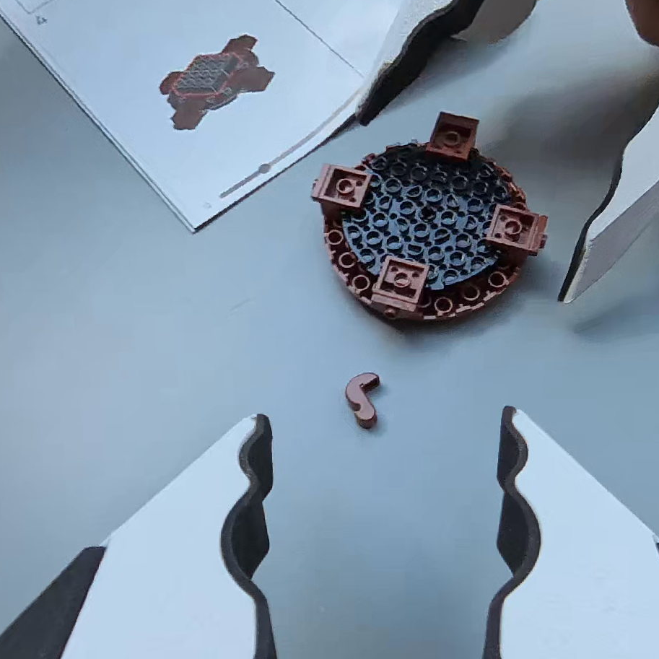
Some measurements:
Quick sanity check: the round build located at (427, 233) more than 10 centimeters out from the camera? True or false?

True.

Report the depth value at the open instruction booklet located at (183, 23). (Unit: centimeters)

Around 32.0 centimeters.

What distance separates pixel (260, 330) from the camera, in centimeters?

Around 23.7 centimeters.

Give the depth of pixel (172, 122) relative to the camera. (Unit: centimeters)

Around 29.2 centimeters.

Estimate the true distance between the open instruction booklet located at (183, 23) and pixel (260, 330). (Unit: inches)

Around 6.5 inches.

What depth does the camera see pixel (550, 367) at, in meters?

Around 0.214 meters.

